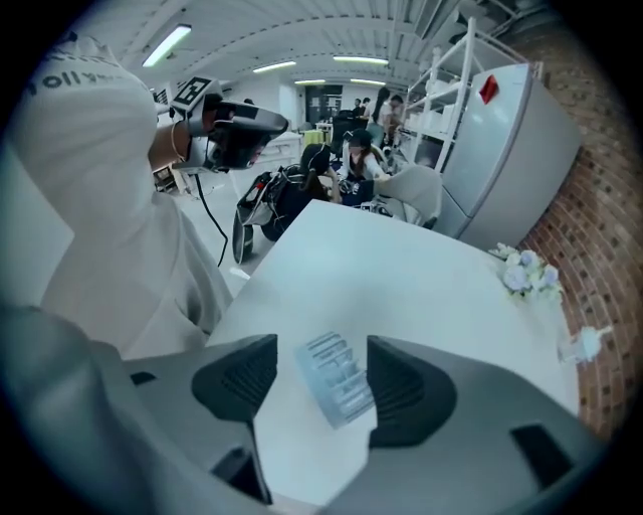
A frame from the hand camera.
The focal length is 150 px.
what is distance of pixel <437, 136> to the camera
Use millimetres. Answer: 915 mm.
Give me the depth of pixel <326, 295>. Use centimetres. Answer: 25.6 cm.
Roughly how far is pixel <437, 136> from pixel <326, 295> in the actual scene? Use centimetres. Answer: 165.1 cm.
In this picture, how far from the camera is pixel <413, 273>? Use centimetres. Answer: 29.0 cm.
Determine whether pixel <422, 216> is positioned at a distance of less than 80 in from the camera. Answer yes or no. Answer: Yes.
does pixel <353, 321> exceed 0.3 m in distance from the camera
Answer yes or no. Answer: No.
